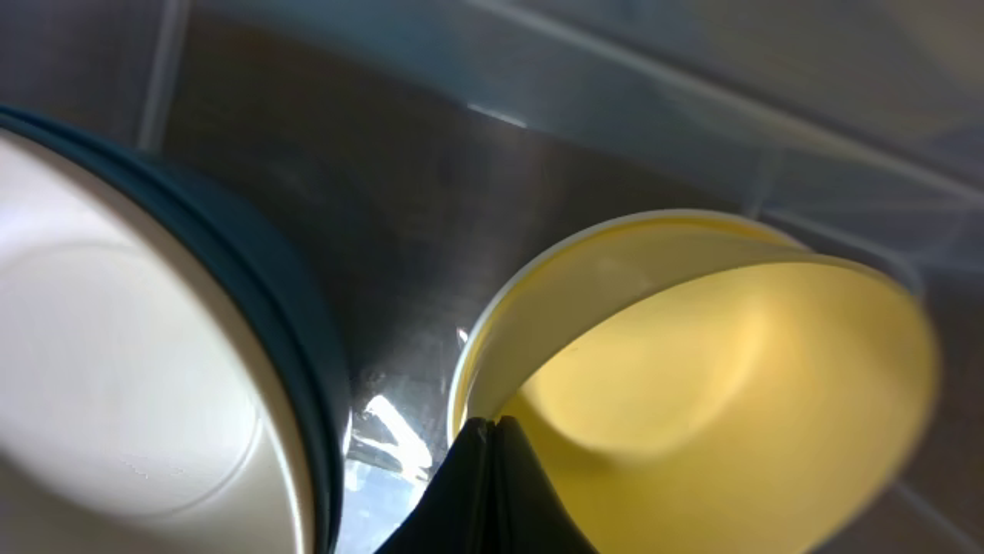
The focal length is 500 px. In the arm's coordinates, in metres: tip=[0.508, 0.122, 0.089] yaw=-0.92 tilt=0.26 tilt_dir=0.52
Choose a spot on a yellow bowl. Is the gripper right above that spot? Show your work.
Yellow bowl: at (704, 359)
Spot straight below the gripper: (480, 325)
Gap right in the image ≈ 0.075 m
Gap up in the image ≈ -0.006 m
Image right, in the arm's axes = (cos(yaw), sin(yaw)) = (cos(-0.92), sin(-0.92)) = (0.606, -0.796)
Image up, in the arm's axes = (-sin(yaw), cos(yaw)) = (0.796, 0.606)
Move = gap right × image right + gap up × image up = 0.075 × (0.606, -0.796) + (-0.006) × (0.796, 0.606) = (0.041, -0.063) m
Goal = tip + move = (0.508, 0.122) + (0.041, -0.063) = (0.549, 0.059) m
Distance to move = √(0.041² + (-0.063)²) = 0.075 m
Lined up (within 0.02 m)? 0.075 ≥ 0.02, so no
